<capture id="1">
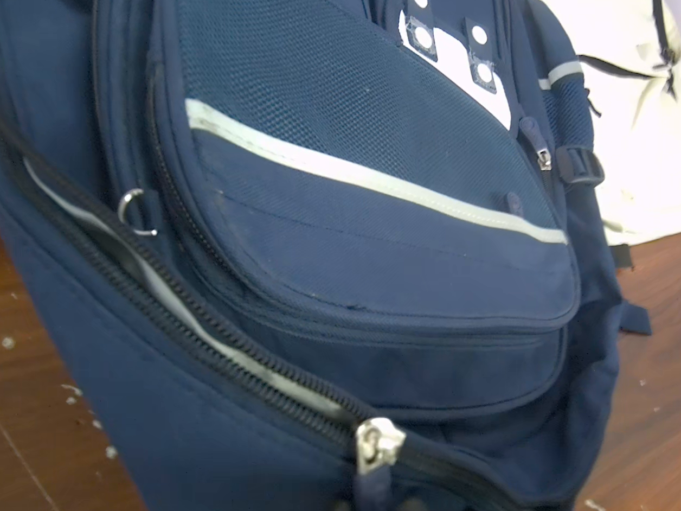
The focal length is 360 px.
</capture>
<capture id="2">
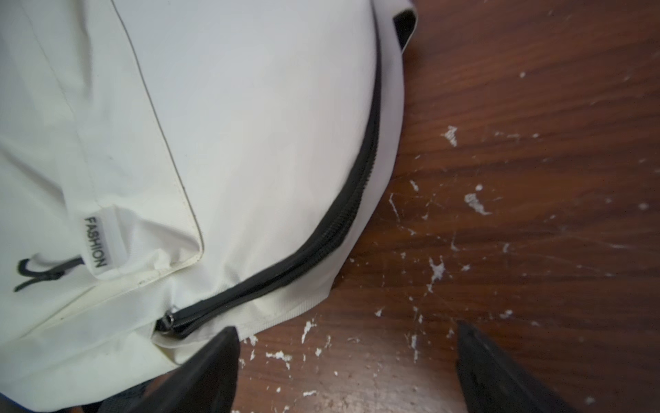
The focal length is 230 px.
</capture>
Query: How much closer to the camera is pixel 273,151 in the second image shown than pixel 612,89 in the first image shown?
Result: 235 millimeters.
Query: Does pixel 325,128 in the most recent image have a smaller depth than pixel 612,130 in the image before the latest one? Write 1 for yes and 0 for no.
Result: 1
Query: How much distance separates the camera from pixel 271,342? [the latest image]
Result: 175 millimeters.
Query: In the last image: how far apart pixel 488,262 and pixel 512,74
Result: 114 millimeters.
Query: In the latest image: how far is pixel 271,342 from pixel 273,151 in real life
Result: 133 millimeters.
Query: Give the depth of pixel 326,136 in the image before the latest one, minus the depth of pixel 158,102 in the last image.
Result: -38 millimeters.
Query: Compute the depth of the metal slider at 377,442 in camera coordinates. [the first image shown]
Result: 84 millimeters.
